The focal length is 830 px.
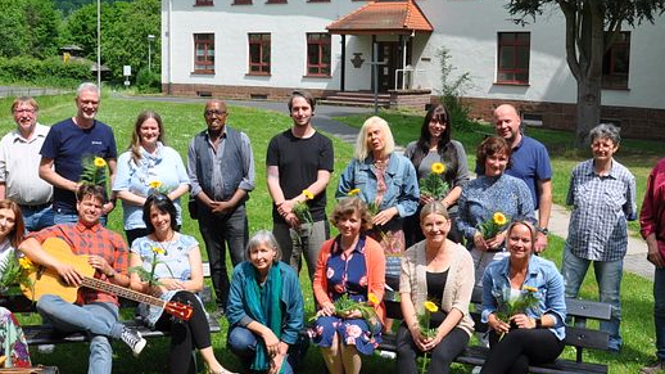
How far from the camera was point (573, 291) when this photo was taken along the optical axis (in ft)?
22.4

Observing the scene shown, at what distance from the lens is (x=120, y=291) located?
18.1 ft

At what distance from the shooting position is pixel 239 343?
584cm

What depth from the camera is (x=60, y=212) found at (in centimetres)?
666

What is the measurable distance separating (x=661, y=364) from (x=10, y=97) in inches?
967

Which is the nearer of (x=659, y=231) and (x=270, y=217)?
(x=659, y=231)

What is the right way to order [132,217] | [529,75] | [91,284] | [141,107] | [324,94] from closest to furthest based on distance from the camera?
[91,284]
[132,217]
[141,107]
[529,75]
[324,94]

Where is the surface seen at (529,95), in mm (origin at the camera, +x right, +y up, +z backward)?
(7196, 3340, -30797)

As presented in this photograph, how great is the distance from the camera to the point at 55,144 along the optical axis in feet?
21.6

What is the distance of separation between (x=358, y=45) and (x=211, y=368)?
30.9m

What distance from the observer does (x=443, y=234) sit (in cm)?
564

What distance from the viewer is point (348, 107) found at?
33.5 metres

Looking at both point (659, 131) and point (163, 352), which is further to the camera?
point (659, 131)

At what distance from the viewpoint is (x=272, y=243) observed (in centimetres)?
582

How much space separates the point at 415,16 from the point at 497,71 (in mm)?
4082

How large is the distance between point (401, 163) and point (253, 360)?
6.14ft

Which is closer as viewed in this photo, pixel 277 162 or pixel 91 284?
pixel 91 284

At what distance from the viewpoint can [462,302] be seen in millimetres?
5638

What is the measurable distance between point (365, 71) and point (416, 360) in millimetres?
30678

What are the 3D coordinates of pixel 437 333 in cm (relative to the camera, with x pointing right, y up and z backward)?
(68, -96, -550)

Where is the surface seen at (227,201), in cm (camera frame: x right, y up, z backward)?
(-87, -12, -683)

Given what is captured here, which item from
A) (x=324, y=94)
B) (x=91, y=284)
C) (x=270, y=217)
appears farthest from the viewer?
(x=324, y=94)

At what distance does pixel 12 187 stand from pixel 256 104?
27429mm
